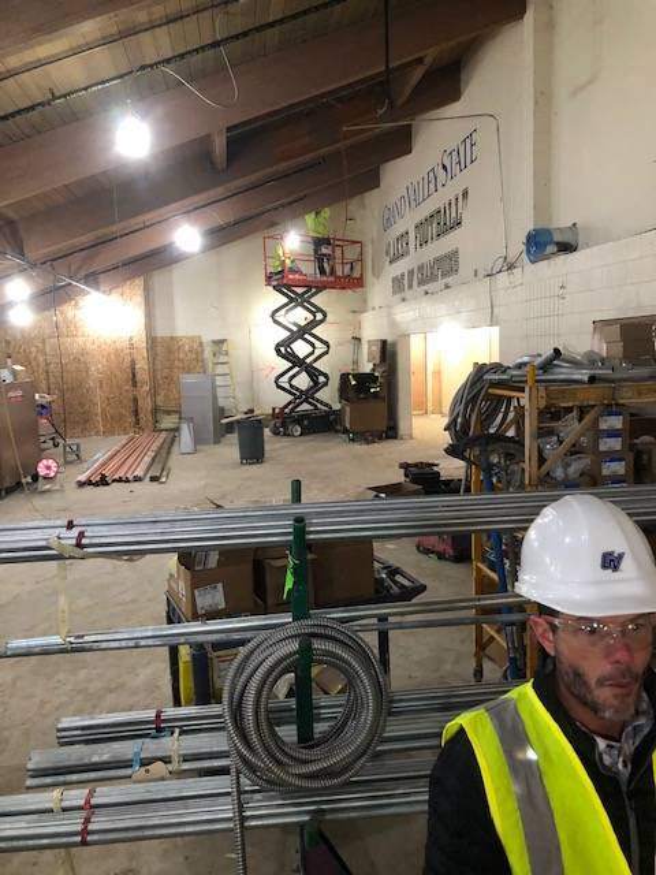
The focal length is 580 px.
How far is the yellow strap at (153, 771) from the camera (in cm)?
178.4
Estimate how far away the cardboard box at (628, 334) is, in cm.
380.9
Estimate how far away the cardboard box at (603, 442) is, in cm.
303.7
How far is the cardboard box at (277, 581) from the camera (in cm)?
265.2
